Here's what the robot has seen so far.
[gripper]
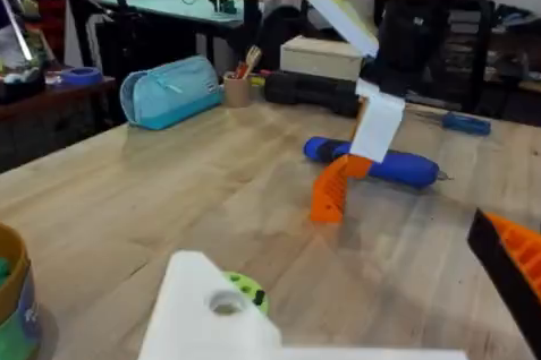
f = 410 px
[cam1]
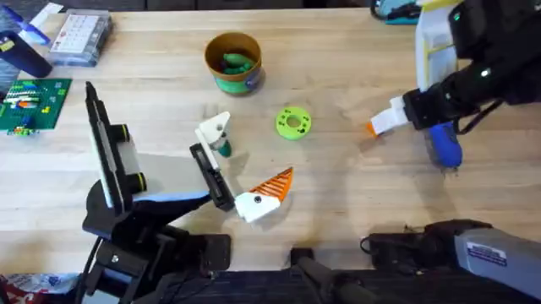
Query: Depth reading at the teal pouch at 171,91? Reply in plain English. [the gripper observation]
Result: Approximately 76.8 cm.
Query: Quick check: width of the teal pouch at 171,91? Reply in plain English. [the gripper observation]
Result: It's about 10.3 cm across.
